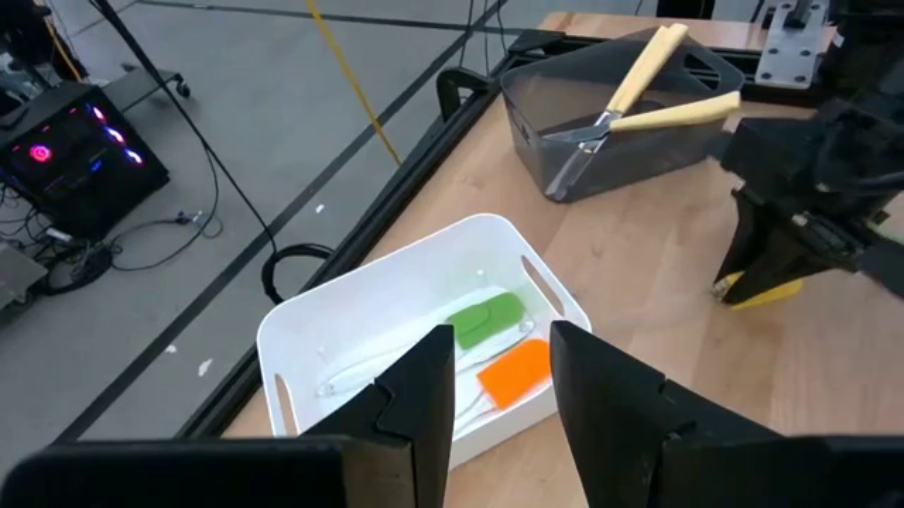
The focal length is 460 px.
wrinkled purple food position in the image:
can't see any wrinkled purple food
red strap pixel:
not in view
